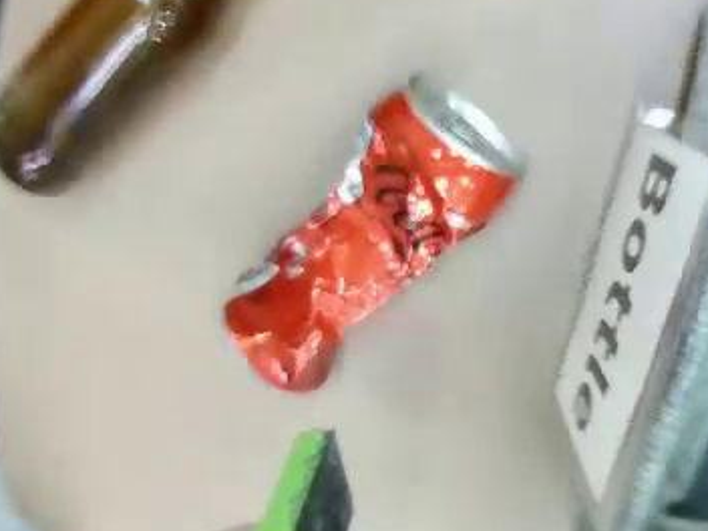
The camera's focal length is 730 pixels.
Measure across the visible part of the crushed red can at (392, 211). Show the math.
True span ≈ 12.4 cm
Opposite edges: (263, 374), (475, 109)
Span in pixels = sqrt((475 - 263)^2 + (374 - 109)^2) = 339 px
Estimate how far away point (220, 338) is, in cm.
32.1
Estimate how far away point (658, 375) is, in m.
0.19
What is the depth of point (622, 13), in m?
0.24
